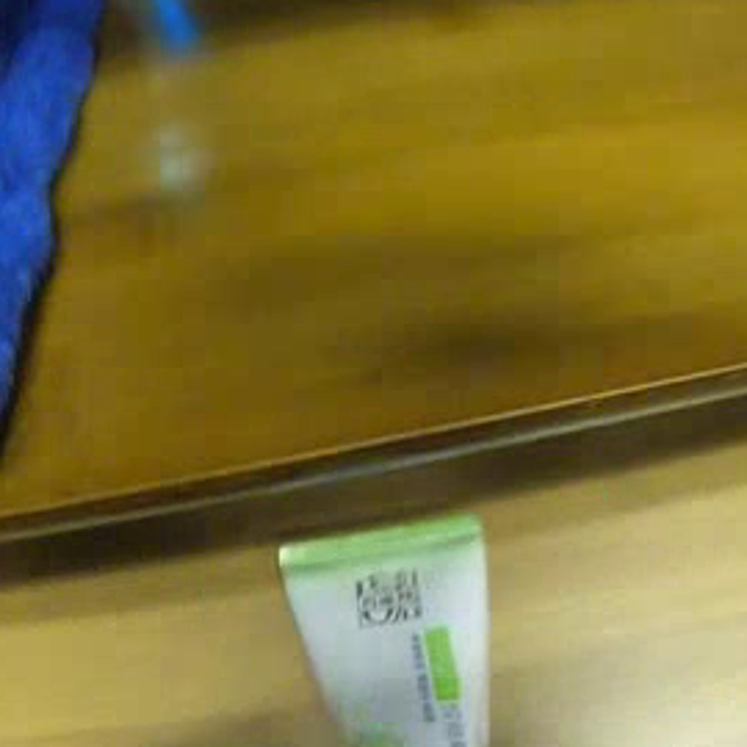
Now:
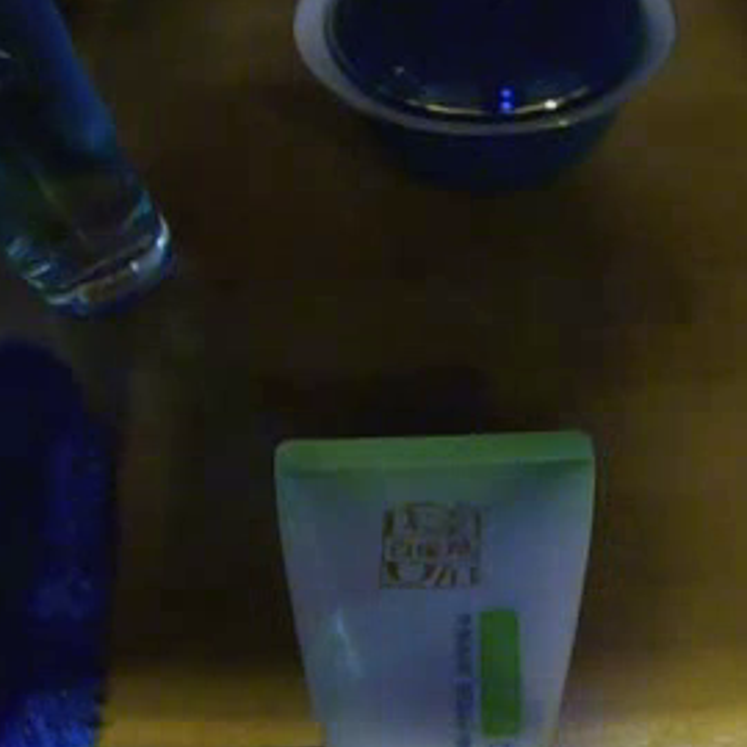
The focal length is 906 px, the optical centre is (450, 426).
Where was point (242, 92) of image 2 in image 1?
out of view
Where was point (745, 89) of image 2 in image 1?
out of view
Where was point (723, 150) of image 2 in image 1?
out of view
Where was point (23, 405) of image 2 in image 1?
out of view
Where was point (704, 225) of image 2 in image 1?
out of view
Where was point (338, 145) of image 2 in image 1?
out of view
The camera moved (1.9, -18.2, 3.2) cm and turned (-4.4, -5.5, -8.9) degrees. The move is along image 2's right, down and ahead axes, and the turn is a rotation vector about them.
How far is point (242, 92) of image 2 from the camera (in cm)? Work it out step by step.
In image 1: out of view, so can't triangulate
Estimated depth ~ 22.8 cm
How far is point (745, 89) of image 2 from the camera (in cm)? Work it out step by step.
In image 1: out of view, so can't triangulate
Estimated depth ~ 21.4 cm
